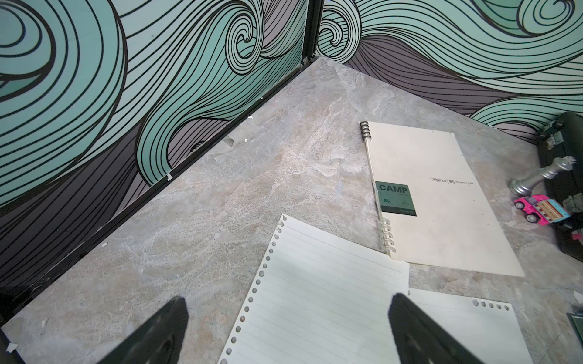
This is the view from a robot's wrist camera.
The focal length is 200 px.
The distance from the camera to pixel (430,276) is 26.5 cm.
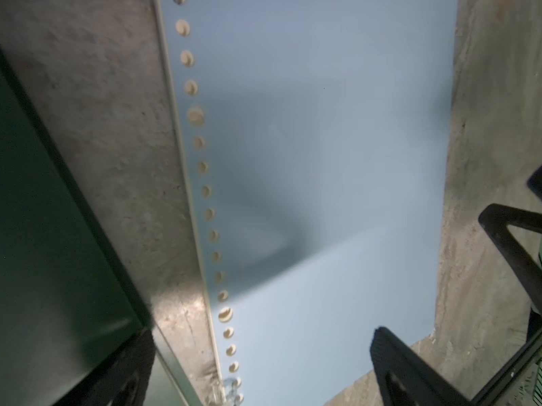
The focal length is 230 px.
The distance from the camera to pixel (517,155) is 24.2 cm.
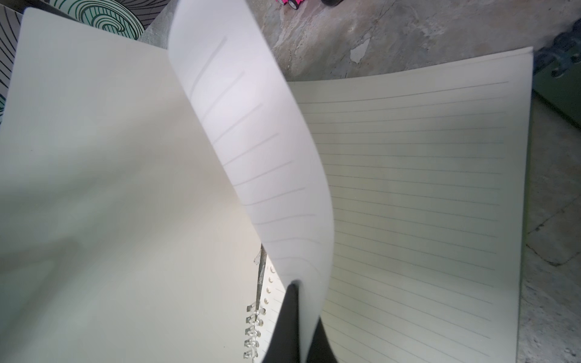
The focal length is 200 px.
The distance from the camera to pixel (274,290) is 19.9 cm.
